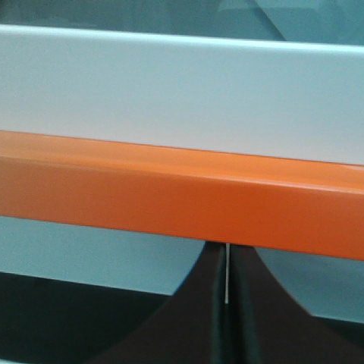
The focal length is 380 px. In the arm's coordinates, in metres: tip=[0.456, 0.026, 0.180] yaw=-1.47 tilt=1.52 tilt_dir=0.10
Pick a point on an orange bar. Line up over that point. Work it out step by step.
Orange bar: pixel (226, 205)
Going straight down, the gripper lands at: (227, 263)
Error right in the image ≈ -0.003 m
Error up in the image ≈ -0.006 m, ignoring height (the point only appears above the landing spot because of the viewpoint)
Image right, in the arm's axes = (cos(yaw), sin(yaw)) = (cos(-1.47), sin(-1.47)) = (0.101, -0.995)
Image up, in the arm's axes = (-sin(yaw), cos(yaw)) = (0.995, 0.101)
Move = error right × image right + error up × image up = -0.003 × (0.101, -0.995) + (-0.006) × (0.995, 0.101) = (-0.006, 0.002) m
Target = tip + move = (0.456, 0.026) + (-0.006, 0.002) = (0.450, 0.028) m
Distance to move = √((-0.006)² + 0.002²) = 0.006 m
Already lined up (within 0.02 m)? 0.006 < 0.02, so yes
